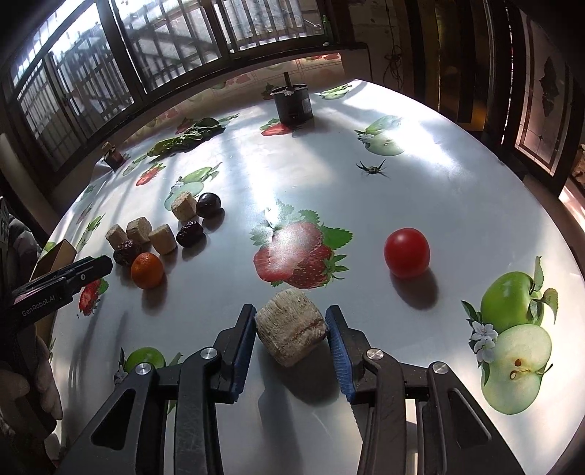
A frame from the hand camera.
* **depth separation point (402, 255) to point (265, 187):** 10.6cm
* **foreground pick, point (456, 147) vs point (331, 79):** point (456, 147)
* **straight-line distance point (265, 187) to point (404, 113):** 20.6cm
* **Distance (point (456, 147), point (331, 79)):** 47.3cm
